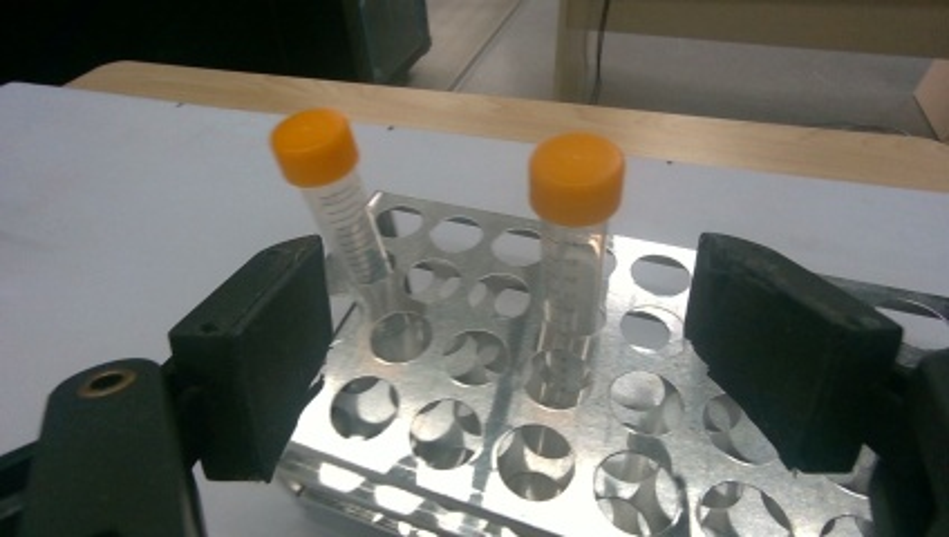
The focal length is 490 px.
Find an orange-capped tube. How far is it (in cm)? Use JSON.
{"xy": [312, 139], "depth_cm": 12.2}
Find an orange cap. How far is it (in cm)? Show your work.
Pixel: (578, 162)
Edge pixels: (531, 179), (621, 179)
Apparent size = 621 - 531 = 90 px
Actual size ~ 1.9 cm
Distance = focal length * actual size / apparent size = 490 * 1.9 / 90 = 10.3 cm
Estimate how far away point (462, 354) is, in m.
0.138
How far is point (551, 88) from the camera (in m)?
1.846
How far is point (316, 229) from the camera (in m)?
0.291
